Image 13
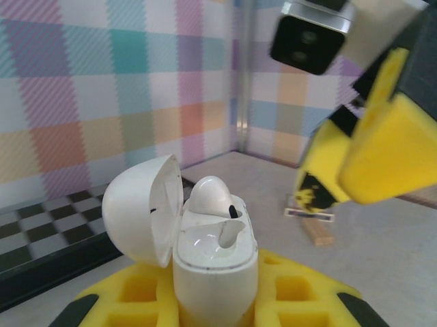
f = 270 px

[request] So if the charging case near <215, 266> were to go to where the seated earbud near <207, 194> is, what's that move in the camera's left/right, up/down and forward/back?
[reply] left 0.2 centimetres / up 1.2 centimetres / forward 2.5 centimetres
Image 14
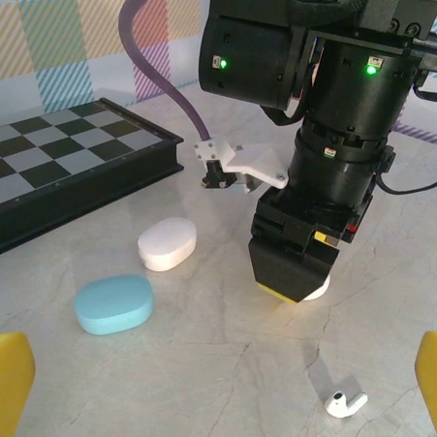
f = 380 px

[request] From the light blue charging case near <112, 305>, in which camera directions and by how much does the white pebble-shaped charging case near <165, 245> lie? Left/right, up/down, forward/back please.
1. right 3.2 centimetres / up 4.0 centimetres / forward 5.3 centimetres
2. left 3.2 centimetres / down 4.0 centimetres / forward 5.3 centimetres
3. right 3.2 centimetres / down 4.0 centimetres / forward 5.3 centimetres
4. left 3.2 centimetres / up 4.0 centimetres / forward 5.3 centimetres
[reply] 1
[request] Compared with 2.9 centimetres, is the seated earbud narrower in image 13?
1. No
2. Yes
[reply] 2
